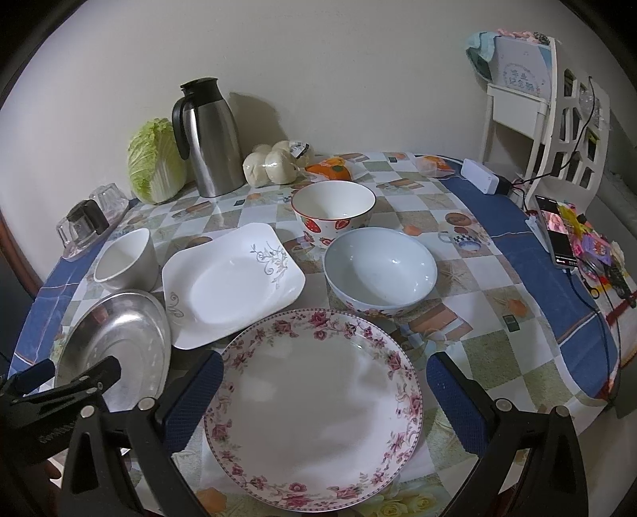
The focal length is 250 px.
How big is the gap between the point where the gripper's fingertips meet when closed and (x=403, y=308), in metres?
0.10

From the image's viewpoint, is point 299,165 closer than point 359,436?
No

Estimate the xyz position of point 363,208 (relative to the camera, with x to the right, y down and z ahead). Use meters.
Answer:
(0.059, -0.105, 0.338)

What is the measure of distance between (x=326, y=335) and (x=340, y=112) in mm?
549

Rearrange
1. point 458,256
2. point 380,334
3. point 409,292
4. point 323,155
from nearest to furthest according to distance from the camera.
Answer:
1. point 380,334
2. point 409,292
3. point 458,256
4. point 323,155

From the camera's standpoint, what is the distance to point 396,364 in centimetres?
19.7

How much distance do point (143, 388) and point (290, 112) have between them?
2.053 feet

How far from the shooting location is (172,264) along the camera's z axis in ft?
0.96

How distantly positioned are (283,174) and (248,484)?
49.2 cm

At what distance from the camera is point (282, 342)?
231 mm

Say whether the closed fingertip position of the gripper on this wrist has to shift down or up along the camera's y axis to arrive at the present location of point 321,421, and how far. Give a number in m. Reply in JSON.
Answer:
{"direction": "down", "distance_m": 0.083}

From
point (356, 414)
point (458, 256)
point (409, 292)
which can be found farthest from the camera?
point (458, 256)

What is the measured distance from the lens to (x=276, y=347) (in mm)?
228

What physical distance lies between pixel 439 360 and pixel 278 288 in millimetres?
209

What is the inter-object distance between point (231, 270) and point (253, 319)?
0.10 metres

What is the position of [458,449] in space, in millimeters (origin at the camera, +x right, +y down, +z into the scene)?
(119, 148, 152)

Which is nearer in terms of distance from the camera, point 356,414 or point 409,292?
point 356,414

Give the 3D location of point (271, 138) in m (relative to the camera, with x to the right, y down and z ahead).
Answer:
(-0.132, -0.367, 0.542)

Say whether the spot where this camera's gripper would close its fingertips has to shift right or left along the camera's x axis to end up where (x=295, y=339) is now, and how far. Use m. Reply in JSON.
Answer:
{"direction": "left", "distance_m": 0.028}

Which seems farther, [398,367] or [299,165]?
[299,165]

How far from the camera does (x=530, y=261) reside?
0.30m

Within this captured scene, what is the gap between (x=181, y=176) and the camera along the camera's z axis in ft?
1.63

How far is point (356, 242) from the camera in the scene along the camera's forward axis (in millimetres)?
274

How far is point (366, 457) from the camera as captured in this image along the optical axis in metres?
0.15

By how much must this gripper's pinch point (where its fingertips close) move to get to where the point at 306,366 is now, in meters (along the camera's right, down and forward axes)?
(-0.017, 0.044, 0.090)

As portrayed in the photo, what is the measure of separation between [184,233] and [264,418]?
0.35m

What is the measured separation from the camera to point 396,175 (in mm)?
500
